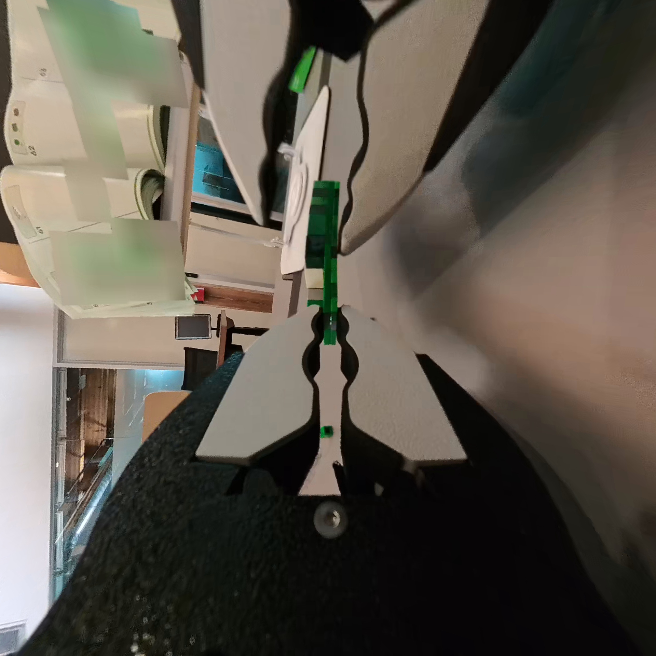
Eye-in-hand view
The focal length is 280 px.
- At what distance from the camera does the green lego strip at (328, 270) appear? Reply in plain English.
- Somewhere near 0.13 m.
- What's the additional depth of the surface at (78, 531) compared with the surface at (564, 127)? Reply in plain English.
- Looks like 3.43 m.
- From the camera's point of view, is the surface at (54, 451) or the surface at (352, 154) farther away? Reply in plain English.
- The surface at (54, 451) is further away.
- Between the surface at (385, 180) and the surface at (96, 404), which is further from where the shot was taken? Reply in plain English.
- The surface at (96, 404), I'd say.
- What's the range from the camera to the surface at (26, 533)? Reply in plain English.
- That's 3.22 m.
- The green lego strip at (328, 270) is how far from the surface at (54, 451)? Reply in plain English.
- It comes to 4.66 m.
